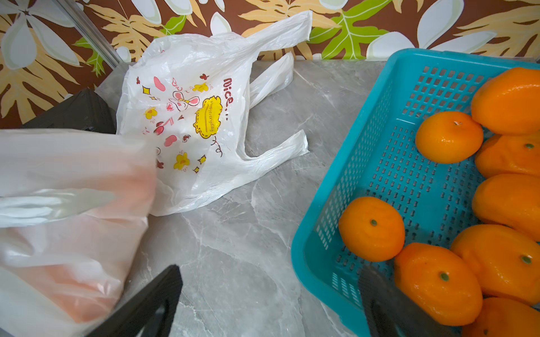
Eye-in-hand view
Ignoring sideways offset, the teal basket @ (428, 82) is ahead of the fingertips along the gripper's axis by 25.8 centimeters.
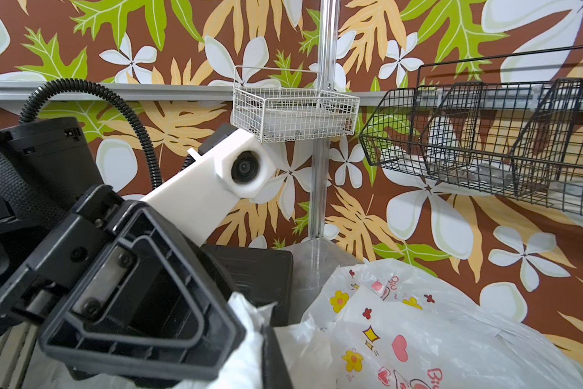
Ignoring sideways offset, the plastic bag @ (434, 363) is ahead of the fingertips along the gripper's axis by 14.8 centimeters.
